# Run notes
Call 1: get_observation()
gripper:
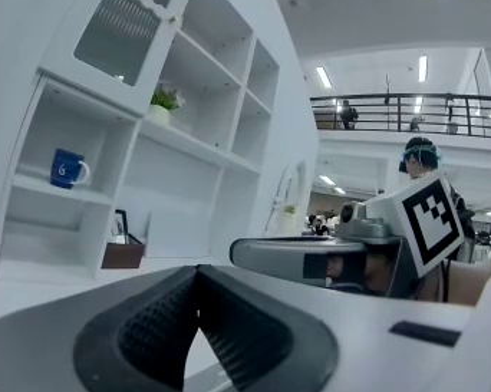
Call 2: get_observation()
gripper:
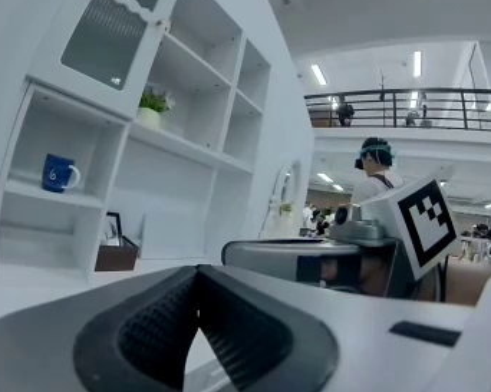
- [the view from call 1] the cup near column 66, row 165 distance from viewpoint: 15.8 in
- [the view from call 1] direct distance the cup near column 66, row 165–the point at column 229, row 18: 36.5 in
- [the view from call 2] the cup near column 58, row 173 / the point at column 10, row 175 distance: 7.3 in
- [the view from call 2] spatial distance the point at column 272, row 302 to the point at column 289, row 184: 85.3 in
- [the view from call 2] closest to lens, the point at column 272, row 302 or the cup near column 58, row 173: the point at column 272, row 302
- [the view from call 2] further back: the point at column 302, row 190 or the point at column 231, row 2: the point at column 302, row 190
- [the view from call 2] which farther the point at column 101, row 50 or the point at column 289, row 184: the point at column 289, row 184
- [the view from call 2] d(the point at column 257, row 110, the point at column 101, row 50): 32.0 in
